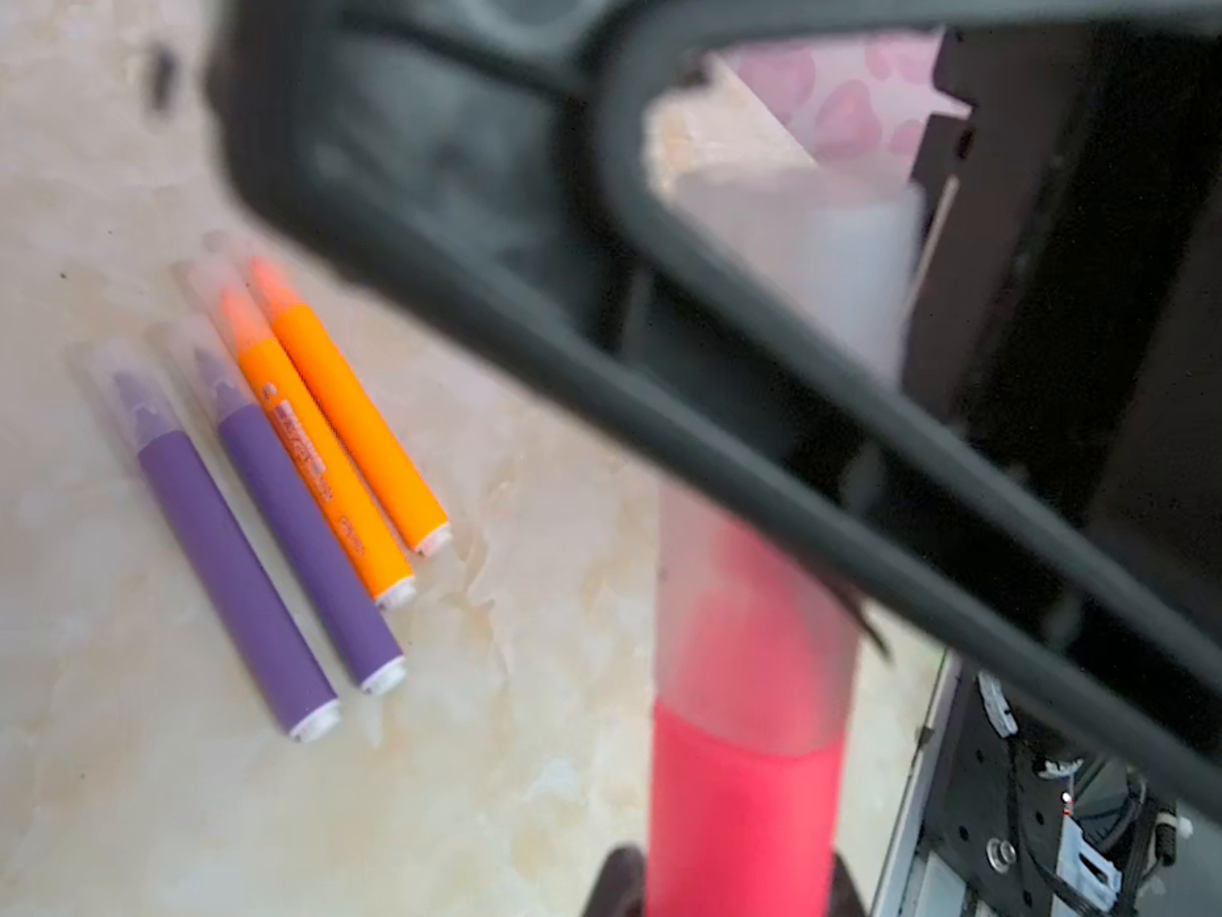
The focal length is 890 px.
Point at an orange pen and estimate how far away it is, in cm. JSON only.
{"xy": [304, 340], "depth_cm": 31.7}
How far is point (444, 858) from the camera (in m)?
0.272
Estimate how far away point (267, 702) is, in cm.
26.4
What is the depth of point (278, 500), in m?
0.286
